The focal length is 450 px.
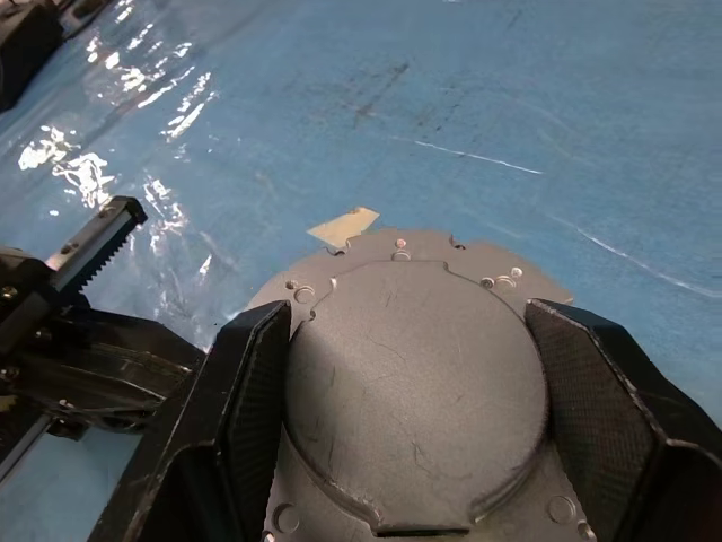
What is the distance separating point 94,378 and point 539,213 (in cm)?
16.2

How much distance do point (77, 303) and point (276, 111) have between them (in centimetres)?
19.1

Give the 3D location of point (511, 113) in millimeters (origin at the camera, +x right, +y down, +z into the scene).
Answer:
(73, -77, 208)

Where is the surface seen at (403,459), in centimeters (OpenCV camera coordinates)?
(0.8, 3.3, 7.9)

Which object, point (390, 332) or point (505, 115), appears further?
point (505, 115)

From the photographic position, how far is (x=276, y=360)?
0.09m

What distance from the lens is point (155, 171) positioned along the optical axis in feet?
1.02

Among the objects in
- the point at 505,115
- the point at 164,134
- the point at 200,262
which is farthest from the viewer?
the point at 164,134

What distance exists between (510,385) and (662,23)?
8.35 inches

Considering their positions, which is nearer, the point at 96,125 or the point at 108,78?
the point at 96,125

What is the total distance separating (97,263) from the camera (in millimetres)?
159

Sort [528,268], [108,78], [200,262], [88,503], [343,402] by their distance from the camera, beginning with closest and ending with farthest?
[343,402], [528,268], [88,503], [200,262], [108,78]

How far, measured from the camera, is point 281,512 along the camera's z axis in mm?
82

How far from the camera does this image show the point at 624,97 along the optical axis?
0.19 meters

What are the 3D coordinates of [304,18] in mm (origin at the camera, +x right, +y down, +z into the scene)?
(-43, -212, 361)

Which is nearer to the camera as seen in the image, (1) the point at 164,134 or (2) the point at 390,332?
(2) the point at 390,332

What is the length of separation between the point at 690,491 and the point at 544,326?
0.04m

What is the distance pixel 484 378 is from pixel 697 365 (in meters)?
0.08

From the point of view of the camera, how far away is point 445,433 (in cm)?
8.1

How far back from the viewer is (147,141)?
34.3cm

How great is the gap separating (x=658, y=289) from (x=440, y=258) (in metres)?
0.08

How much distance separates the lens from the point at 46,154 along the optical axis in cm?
41.2

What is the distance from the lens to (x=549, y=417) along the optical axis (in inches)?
3.46
